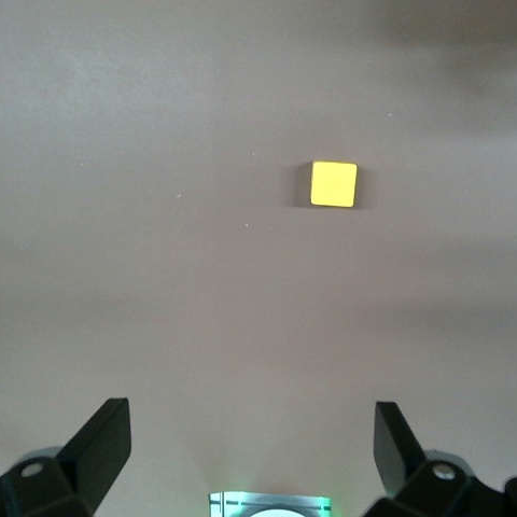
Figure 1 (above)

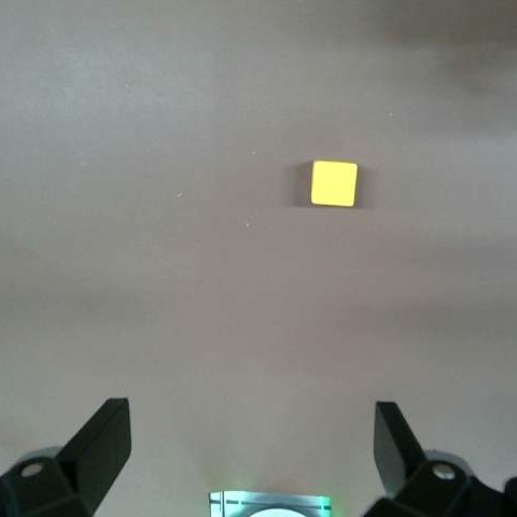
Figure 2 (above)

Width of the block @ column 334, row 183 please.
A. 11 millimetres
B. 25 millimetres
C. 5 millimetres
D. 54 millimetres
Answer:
D
